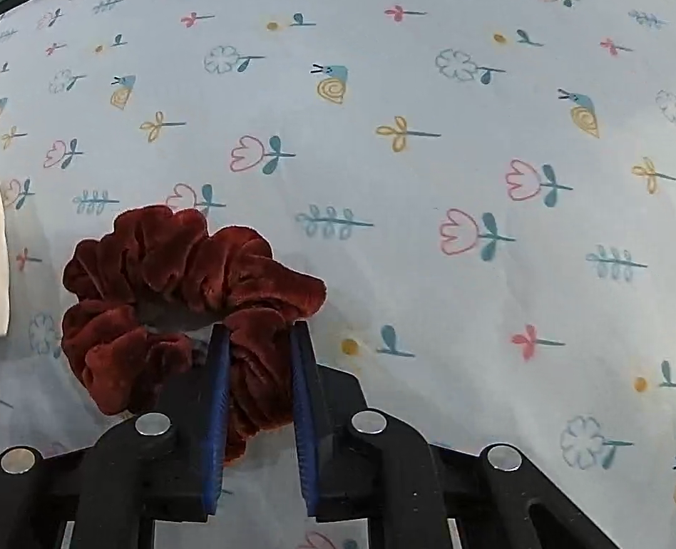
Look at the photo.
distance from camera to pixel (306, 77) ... 6.3 in
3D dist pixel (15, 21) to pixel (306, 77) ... 9.4 in
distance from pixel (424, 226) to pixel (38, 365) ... 6.0 in
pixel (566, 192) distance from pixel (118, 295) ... 5.9 in
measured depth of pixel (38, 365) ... 5.5 in
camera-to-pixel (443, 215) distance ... 5.5 in
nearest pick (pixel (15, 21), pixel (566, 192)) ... pixel (566, 192)
